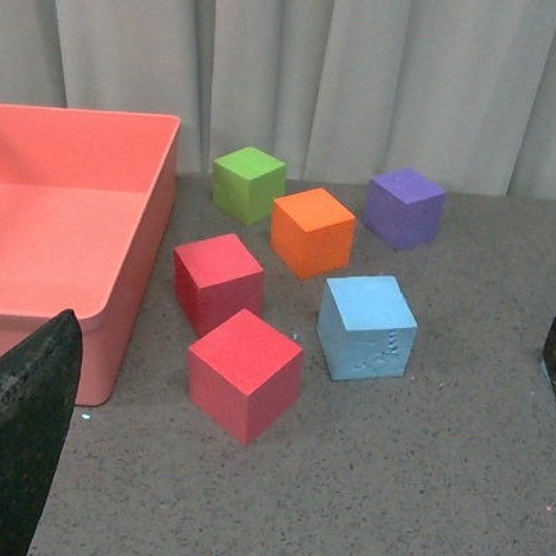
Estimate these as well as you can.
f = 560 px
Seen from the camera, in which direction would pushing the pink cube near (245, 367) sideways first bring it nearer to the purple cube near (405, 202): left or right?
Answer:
right
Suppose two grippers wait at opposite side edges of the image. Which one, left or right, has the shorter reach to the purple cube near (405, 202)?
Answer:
right
